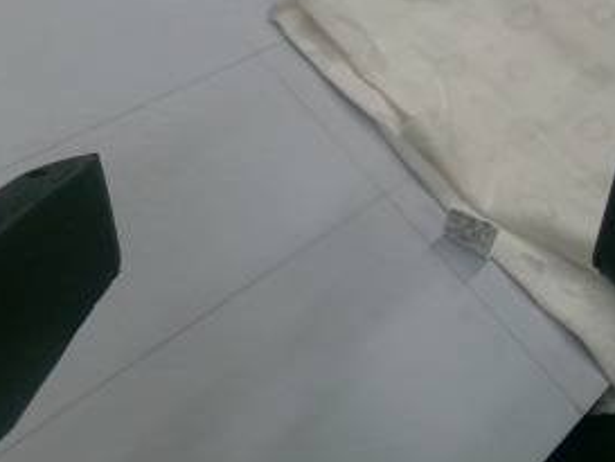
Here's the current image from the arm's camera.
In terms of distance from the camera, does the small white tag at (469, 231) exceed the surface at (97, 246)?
Yes.

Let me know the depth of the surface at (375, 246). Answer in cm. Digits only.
19

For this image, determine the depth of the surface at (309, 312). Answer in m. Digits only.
0.18

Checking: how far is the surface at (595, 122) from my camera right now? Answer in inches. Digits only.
9

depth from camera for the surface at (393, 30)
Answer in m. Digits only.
0.24

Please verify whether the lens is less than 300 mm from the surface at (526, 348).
Yes.

